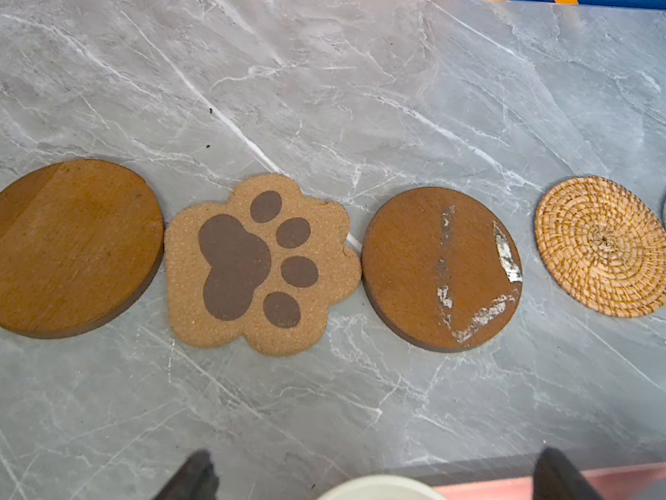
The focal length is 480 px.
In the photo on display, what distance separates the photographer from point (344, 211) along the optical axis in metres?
0.337

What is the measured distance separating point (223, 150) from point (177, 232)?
70 mm

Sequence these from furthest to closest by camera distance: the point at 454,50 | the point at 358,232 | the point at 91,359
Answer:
the point at 454,50, the point at 358,232, the point at 91,359

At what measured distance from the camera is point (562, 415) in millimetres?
296

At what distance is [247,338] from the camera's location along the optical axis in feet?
0.984

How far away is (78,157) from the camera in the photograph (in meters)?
0.350

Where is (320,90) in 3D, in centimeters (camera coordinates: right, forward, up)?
(-0.9, 39.0, 12.3)

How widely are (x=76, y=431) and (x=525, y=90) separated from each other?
15.65 inches

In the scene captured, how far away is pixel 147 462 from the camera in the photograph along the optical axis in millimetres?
276

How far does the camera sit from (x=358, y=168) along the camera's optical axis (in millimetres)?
361

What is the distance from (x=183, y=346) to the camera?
301 mm

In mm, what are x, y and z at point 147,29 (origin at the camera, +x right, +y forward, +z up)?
(-152, 404, 172)

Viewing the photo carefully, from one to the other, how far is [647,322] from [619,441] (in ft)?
0.269

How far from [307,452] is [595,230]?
0.814 feet

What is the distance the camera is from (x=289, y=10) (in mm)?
427

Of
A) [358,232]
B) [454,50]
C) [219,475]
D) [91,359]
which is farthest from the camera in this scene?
[454,50]

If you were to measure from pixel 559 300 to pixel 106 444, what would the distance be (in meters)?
0.286

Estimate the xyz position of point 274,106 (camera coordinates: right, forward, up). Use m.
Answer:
(-0.045, 0.380, 0.107)

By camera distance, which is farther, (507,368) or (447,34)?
(447,34)

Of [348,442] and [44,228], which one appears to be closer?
[348,442]

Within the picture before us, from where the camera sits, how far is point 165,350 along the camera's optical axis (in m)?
0.300

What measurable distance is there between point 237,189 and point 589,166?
10.99 inches

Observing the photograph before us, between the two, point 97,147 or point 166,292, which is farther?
point 97,147
